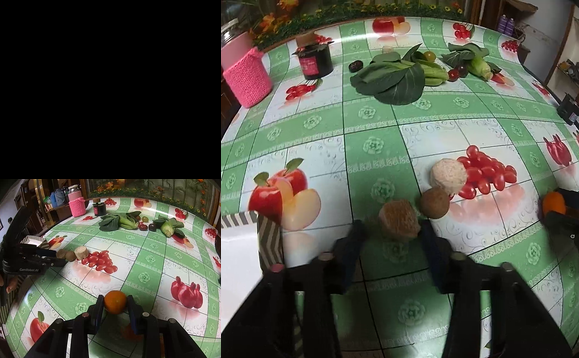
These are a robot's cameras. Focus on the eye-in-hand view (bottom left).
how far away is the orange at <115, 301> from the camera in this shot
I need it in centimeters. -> The orange at <115, 301> sits about 10.2 cm away.
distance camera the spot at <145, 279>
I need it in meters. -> Depth: 0.150 m.
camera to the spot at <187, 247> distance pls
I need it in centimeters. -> That's 20.1 cm.
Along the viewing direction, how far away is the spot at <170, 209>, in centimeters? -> Approximately 28.7 cm.
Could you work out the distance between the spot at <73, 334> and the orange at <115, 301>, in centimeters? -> About 6.4 cm.
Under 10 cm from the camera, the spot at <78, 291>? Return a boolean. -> False
